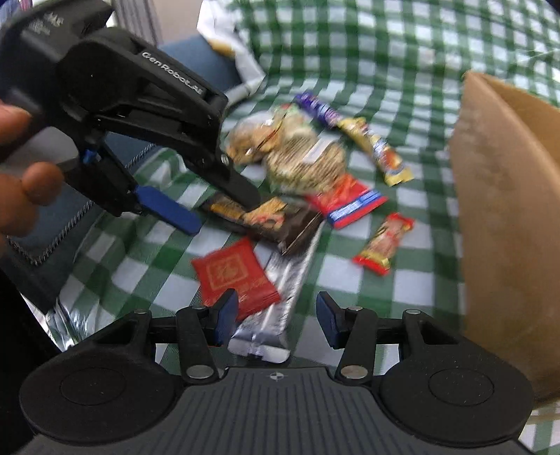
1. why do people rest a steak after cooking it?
resting lets the juices settle so less runs out when you cut it.
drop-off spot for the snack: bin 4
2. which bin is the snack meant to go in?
the snack is meant to go in bin 4.
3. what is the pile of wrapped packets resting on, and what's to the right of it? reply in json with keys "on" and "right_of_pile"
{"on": "green and white checked cloth", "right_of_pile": "cardboard box"}
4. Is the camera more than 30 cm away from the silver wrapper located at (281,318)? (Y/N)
N.
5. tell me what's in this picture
a black gripper reaches over a pile of wrapped snacks on a green and white checked cloth, with an open cardboard box on the right and part of a hand on the left.
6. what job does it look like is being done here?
it looks like wrapped snacks are being picked up from a pile on the table, maybe to go in the box.
